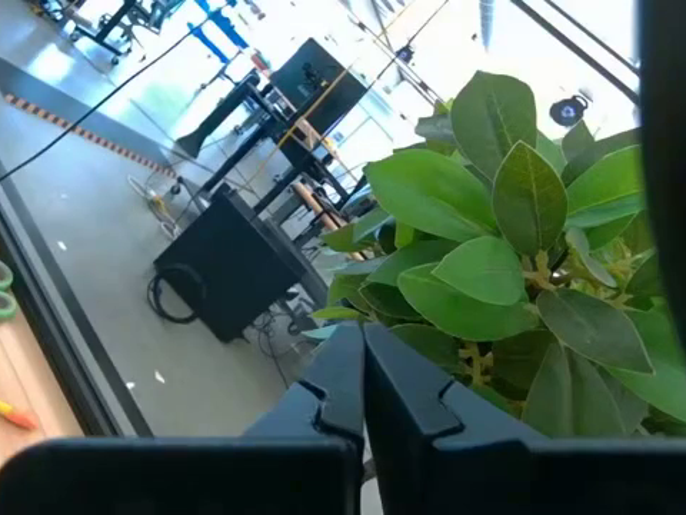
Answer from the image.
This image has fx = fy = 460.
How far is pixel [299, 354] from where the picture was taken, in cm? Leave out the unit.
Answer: 313
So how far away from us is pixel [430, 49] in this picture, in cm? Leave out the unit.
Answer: 380
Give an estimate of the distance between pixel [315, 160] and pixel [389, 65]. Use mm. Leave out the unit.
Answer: 1241
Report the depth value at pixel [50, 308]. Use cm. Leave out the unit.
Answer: 43
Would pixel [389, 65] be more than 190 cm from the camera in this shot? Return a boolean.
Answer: True
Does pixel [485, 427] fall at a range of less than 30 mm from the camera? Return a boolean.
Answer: False
